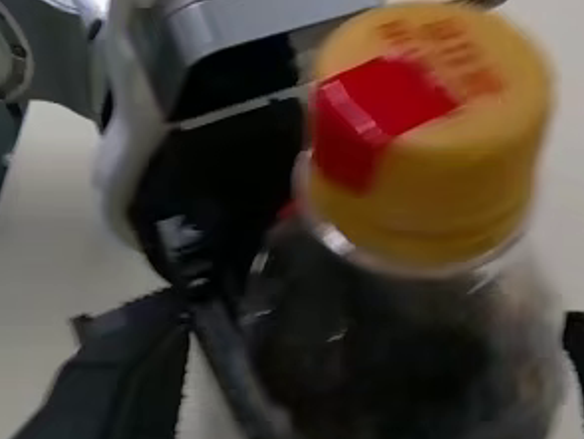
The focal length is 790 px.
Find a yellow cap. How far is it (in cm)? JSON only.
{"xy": [434, 92], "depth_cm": 8.4}
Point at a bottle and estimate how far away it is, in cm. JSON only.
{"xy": [402, 316], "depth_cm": 10.1}
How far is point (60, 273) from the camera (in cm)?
30.3
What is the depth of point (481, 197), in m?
0.084
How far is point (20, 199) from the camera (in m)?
0.339
